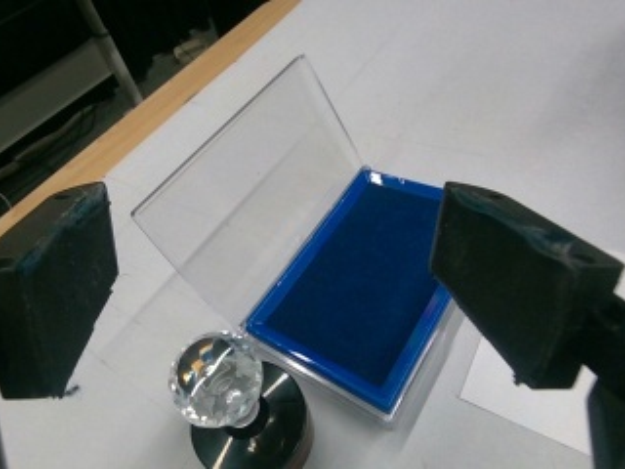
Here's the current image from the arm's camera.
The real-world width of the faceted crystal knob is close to 3.3 cm.
